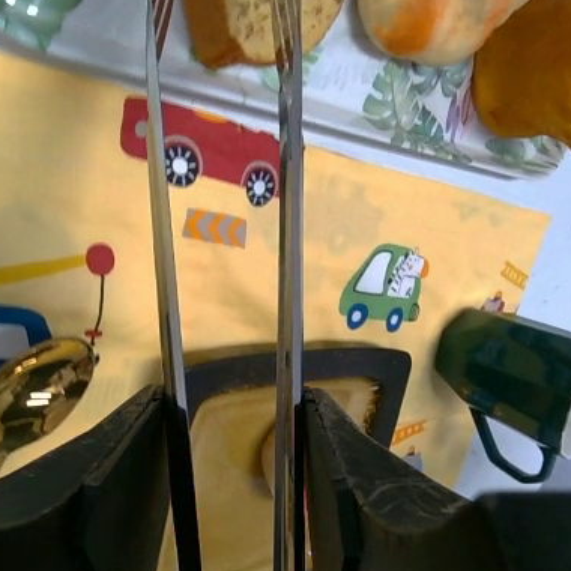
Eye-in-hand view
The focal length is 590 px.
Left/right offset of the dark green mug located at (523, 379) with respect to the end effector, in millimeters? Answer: 188 millimeters to the right.
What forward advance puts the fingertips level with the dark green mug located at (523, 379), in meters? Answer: About 0.150 meters.
